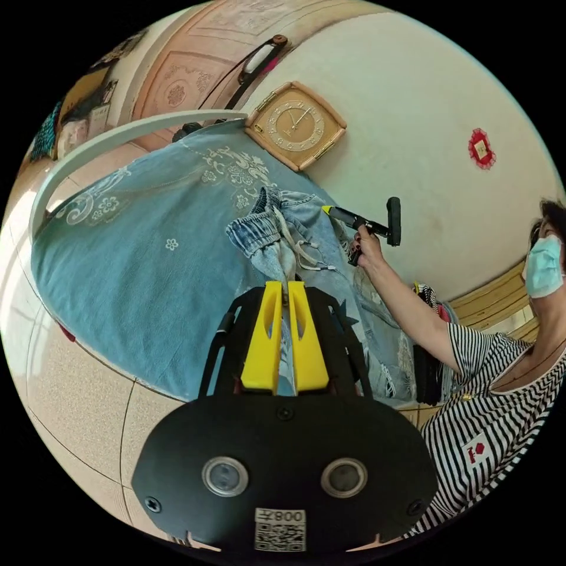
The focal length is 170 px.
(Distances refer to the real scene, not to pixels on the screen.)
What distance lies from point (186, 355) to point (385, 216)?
133.4 cm

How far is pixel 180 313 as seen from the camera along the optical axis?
0.238 metres

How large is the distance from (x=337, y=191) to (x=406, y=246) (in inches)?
29.58

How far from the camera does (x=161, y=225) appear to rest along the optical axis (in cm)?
25.8

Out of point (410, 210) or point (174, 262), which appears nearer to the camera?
point (174, 262)

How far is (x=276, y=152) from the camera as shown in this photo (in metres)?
0.708

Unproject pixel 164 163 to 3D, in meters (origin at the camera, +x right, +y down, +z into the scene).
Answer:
(-0.329, -0.336, 0.296)

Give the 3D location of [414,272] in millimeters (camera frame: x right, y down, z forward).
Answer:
(1255, -162, 1342)

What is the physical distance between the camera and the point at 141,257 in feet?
0.713

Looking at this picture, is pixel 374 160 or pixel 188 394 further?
pixel 374 160

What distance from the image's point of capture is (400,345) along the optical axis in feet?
2.775

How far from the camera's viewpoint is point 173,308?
0.233 m

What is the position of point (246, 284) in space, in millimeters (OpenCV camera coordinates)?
(-82, -9, 341)

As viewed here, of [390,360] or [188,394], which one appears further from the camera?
[390,360]

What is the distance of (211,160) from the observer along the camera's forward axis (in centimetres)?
41.1

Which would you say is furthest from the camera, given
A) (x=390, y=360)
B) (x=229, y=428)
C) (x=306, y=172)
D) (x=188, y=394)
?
(x=306, y=172)

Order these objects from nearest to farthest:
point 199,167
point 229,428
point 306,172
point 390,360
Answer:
point 229,428, point 199,167, point 390,360, point 306,172

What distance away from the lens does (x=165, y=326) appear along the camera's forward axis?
216 millimetres

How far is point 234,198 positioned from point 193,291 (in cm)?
30.7

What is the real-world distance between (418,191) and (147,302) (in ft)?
4.699

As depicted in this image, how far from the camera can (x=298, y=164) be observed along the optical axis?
76.6 centimetres

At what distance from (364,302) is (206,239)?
0.652m

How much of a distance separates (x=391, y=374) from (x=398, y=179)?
1.133 m
